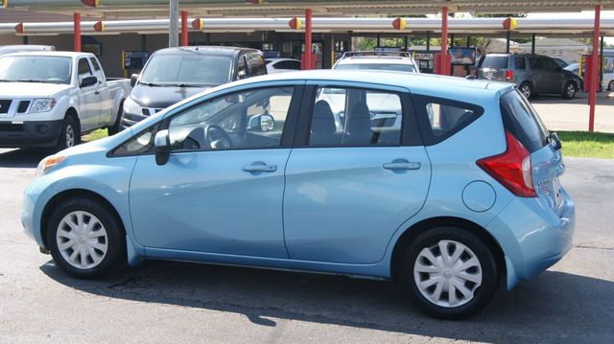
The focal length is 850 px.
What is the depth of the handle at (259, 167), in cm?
545.2
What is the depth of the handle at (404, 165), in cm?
514.3
